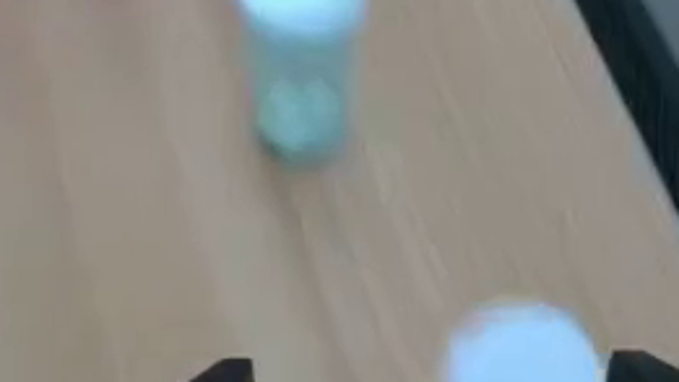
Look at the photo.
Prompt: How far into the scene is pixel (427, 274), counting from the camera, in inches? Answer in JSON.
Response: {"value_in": 8.2}

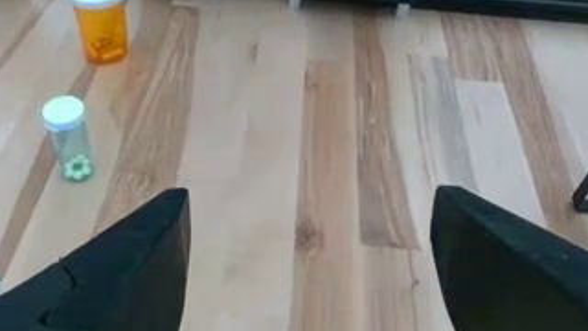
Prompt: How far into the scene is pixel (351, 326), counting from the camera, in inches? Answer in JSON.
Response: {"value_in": 14.5}

